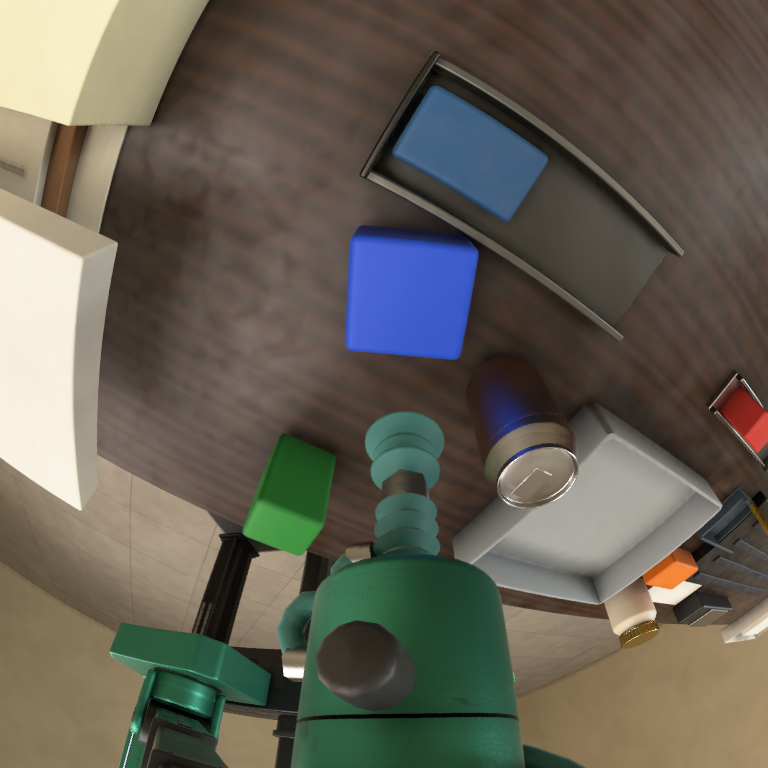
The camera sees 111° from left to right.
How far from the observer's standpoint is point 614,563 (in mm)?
446

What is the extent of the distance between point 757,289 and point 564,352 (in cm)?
22.3

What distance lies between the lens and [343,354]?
300mm

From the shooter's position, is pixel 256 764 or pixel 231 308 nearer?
pixel 231 308

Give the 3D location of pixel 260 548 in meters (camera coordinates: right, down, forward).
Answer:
(-0.442, 0.589, 1.286)

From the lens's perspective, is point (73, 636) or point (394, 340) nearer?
point (394, 340)

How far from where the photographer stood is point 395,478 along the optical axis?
0.103 meters

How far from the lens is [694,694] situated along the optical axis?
171.7 cm

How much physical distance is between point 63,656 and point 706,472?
4.775 m

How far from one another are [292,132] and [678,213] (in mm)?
288

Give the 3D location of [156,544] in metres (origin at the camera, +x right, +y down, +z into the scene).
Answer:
(-1.233, 0.870, 1.777)

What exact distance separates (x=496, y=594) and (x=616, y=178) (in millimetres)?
279

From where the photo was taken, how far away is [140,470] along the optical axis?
15.03 inches

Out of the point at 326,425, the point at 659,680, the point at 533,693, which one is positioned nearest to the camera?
the point at 326,425

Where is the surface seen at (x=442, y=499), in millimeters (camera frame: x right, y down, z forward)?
(59, 116, 382)

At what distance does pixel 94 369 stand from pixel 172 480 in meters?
0.225

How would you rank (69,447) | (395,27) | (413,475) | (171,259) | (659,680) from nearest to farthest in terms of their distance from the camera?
1. (413,475)
2. (395,27)
3. (69,447)
4. (171,259)
5. (659,680)

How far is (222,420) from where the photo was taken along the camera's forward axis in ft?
1.109

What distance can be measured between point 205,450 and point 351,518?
0.547 feet

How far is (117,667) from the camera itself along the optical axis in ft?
8.424

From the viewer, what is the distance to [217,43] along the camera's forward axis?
17.7 cm

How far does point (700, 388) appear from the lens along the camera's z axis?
1.004ft

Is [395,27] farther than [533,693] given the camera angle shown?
No
